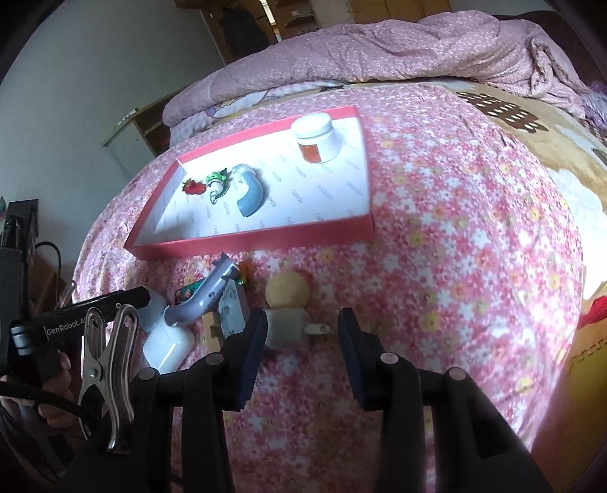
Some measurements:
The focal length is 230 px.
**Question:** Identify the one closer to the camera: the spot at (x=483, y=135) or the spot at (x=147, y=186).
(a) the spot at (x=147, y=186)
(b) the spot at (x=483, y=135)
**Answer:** (b) the spot at (x=483, y=135)

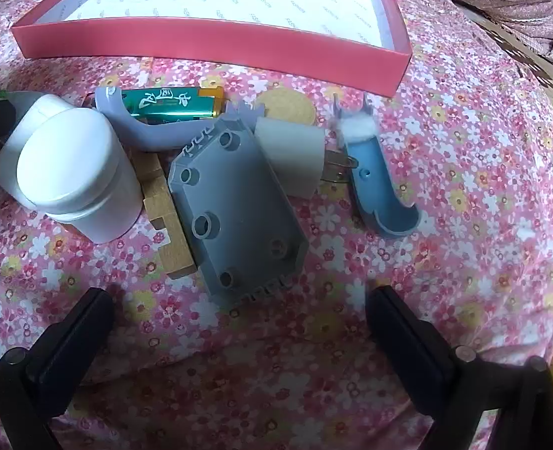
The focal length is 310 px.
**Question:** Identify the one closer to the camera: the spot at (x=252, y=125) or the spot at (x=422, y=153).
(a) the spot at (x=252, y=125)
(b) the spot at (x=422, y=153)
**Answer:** (a) the spot at (x=252, y=125)

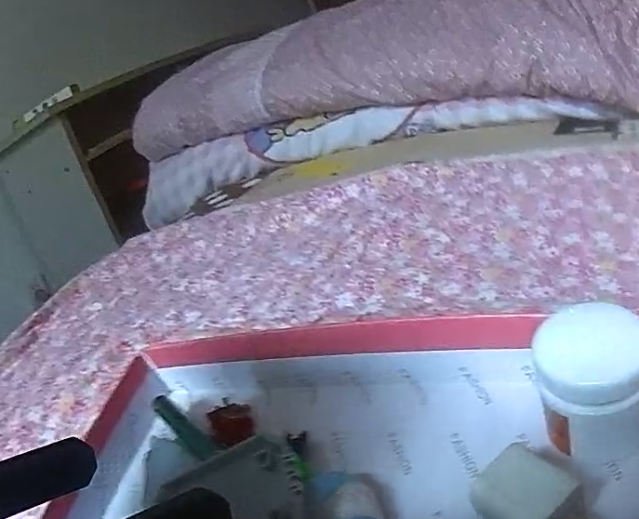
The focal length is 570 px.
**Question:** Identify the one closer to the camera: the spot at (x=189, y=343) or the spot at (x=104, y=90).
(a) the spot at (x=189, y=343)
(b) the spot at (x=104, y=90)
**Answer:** (a) the spot at (x=189, y=343)

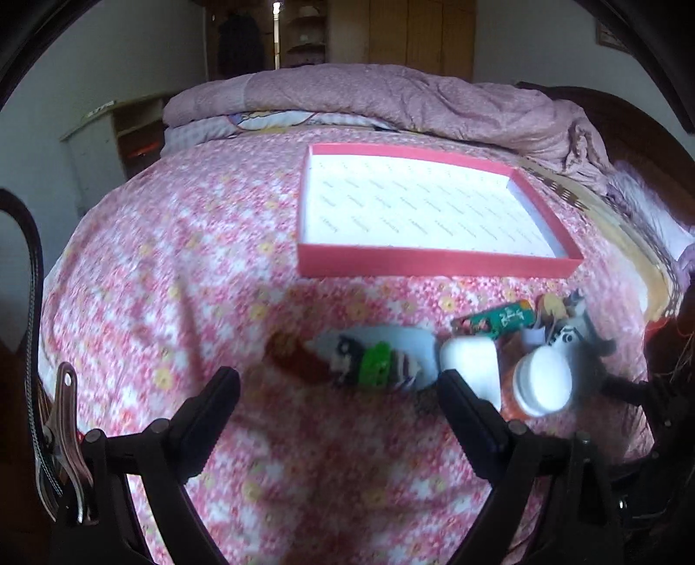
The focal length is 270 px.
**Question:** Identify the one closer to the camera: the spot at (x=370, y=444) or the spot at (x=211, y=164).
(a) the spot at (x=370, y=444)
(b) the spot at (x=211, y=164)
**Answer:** (a) the spot at (x=370, y=444)

